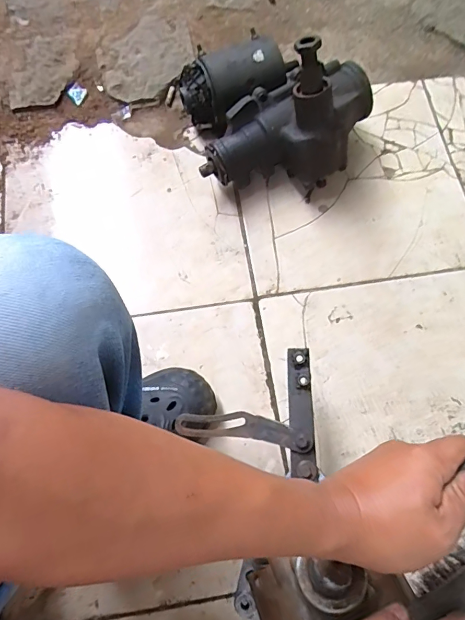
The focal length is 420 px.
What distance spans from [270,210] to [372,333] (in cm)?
26.2

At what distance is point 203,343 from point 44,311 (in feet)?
1.477

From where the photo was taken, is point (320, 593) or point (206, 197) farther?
point (206, 197)

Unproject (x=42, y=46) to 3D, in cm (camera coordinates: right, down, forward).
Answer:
(-34.0, -46.9, 74.3)

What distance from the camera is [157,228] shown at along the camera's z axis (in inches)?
27.47

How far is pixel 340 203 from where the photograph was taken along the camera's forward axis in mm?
703

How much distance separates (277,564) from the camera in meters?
0.400

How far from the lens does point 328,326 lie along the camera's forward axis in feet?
2.131

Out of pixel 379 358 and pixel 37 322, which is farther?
pixel 379 358

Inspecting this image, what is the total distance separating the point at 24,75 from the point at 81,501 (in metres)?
0.805

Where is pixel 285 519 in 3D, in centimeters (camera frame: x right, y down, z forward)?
(3.0, 11.8, 23.4)

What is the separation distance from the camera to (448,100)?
0.741 m

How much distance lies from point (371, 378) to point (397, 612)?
1.110 ft

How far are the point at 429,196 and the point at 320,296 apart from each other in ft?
0.848

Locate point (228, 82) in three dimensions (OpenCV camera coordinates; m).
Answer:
(-0.007, -0.352, 0.647)

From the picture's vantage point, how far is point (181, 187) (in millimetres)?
716

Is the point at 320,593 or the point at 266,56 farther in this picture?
the point at 266,56

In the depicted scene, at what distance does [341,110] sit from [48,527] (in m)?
0.617

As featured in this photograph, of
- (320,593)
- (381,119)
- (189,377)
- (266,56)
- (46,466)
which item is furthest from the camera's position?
(381,119)

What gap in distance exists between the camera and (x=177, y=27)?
75.4cm

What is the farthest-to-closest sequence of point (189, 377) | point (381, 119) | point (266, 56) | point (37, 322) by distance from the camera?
point (381, 119) > point (266, 56) > point (189, 377) > point (37, 322)

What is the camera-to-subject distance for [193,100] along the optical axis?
0.667m

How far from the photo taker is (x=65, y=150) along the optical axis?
0.731 m
